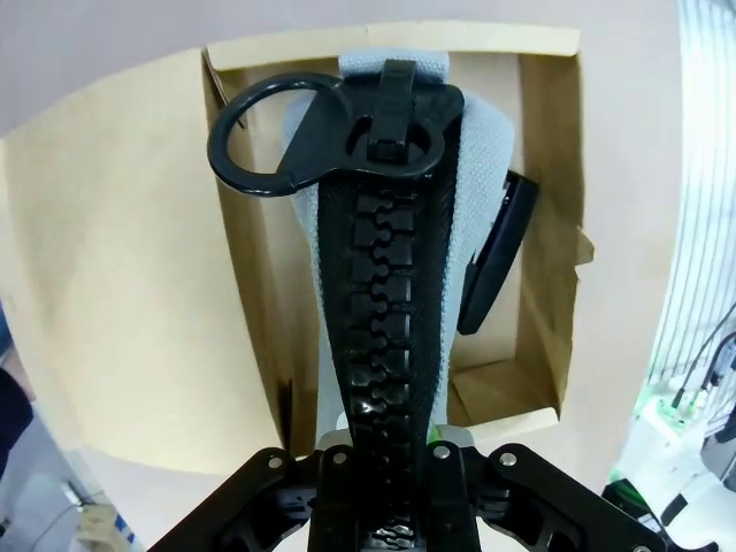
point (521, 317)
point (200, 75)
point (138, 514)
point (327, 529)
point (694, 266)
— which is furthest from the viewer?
point (694, 266)

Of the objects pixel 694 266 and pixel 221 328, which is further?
pixel 694 266

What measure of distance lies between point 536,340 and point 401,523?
0.708 feet

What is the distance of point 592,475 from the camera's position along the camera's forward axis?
41.5 centimetres

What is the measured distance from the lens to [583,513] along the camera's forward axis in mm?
78

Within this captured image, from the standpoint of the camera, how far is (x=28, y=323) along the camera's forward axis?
221mm

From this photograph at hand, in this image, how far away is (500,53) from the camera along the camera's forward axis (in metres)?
0.240

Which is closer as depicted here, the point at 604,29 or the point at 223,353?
the point at 223,353

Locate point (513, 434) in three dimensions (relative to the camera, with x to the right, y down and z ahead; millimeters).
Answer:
(94, 99, 249)

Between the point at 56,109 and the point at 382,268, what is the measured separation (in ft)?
0.688

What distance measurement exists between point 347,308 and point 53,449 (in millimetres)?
2050

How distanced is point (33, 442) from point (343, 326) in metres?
2.088

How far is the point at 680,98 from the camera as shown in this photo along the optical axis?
0.256m

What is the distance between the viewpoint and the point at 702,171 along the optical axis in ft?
1.395

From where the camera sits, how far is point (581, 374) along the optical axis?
34.7 cm

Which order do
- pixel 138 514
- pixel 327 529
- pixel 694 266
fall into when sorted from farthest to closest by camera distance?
pixel 694 266 → pixel 138 514 → pixel 327 529

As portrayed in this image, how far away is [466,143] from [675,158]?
1.005 ft

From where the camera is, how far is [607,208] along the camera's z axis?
0.289 metres

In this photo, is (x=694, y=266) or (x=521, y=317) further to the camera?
(x=694, y=266)

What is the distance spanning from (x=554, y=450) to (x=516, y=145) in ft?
1.021

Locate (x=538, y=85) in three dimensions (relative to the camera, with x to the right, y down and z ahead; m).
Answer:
(0.104, -0.121, 0.222)

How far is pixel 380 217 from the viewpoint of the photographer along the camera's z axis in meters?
0.088

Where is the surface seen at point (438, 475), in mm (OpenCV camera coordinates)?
(17, 48, 95)
